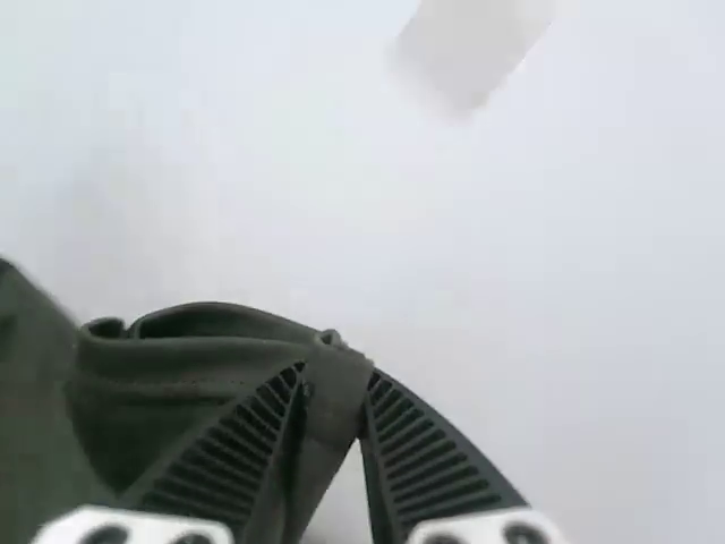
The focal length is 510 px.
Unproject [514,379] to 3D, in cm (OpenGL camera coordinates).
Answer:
(10.2, -7.7, -37.0)

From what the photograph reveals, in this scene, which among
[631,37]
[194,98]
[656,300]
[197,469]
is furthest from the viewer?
[656,300]

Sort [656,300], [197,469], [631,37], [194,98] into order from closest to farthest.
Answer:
[197,469], [631,37], [194,98], [656,300]

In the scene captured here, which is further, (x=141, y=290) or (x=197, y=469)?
(x=141, y=290)

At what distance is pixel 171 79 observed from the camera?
0.291 metres

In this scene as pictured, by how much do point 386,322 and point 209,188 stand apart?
147 millimetres

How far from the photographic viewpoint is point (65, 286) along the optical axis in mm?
357

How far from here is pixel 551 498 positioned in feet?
1.369

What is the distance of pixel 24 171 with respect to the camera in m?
0.322

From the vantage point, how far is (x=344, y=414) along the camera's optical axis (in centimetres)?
11.5

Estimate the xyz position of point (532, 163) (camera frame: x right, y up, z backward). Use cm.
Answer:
(9.2, 6.3, -29.6)

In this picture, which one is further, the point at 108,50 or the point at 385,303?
the point at 385,303

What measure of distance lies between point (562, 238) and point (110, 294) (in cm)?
30.5

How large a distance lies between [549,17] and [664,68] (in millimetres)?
66

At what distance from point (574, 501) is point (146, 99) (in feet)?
1.407

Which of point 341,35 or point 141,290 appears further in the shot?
point 141,290

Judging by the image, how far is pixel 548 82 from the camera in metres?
0.276

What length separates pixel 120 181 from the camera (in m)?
0.322

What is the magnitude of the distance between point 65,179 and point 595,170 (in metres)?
0.323

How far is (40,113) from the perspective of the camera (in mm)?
305

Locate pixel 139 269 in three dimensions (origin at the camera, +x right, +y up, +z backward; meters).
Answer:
(-0.159, 0.002, -0.348)

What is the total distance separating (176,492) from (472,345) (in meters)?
0.297

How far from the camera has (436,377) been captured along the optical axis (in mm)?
373
